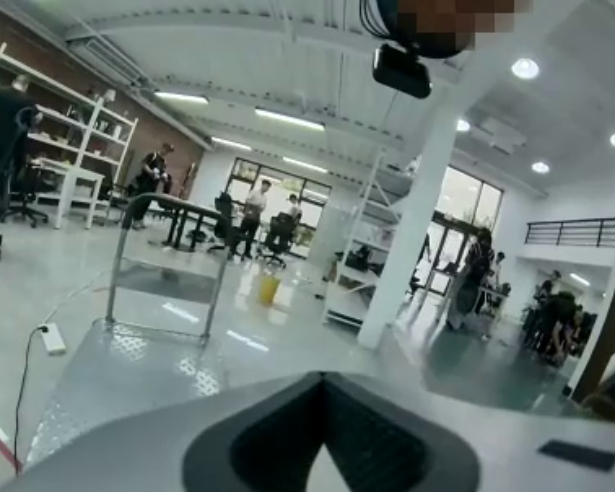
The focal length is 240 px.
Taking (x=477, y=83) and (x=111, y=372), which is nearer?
(x=111, y=372)

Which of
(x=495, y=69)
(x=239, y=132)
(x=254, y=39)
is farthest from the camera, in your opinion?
(x=239, y=132)

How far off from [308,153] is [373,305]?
3.41m

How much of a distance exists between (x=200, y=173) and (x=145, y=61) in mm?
2392

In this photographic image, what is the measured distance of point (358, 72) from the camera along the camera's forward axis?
242.6 cm

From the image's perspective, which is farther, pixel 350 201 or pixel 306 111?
pixel 350 201

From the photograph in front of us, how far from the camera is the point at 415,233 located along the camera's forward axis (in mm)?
2239

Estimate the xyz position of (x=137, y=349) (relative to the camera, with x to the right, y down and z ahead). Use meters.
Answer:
(-0.731, 0.432, 0.898)

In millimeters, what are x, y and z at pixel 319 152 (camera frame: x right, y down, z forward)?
(225, -1845, 4672)

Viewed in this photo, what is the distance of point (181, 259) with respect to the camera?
10.078 ft

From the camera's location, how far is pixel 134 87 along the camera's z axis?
349.5cm

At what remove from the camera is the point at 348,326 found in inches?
108.71

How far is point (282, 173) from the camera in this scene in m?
4.83

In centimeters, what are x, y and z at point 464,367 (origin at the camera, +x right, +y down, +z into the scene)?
(127.7, 99.8, 165.4)

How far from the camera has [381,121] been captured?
10.922 feet

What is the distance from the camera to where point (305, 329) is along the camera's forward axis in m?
2.25

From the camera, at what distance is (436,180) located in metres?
2.17

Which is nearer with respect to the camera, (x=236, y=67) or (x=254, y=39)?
(x=254, y=39)

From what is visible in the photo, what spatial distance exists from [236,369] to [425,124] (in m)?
3.39

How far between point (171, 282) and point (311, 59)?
8.998 ft

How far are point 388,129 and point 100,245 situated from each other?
4.17 metres

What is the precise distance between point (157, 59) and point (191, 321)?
3.87 m

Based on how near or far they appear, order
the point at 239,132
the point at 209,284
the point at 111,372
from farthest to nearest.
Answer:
1. the point at 239,132
2. the point at 209,284
3. the point at 111,372
